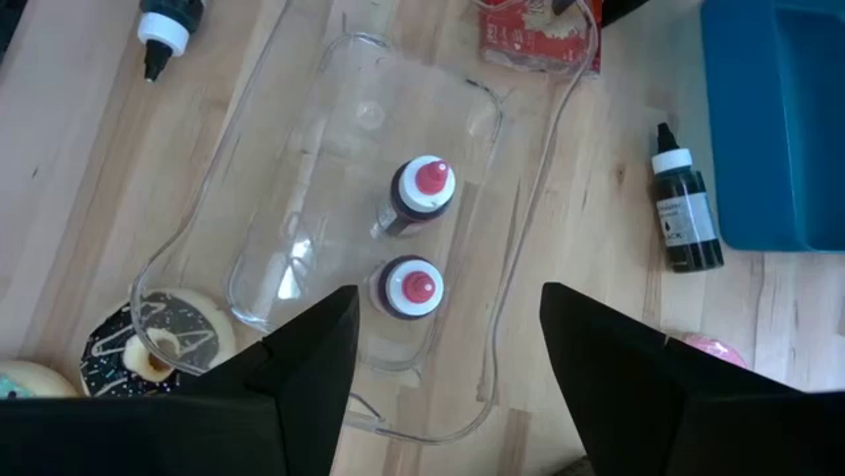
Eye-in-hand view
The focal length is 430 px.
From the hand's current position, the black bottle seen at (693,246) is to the right.
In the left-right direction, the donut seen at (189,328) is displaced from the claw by fifteen centimetres left.
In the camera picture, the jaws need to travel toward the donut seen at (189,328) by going down.
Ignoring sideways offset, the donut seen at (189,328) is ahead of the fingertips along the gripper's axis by twelve centimetres.
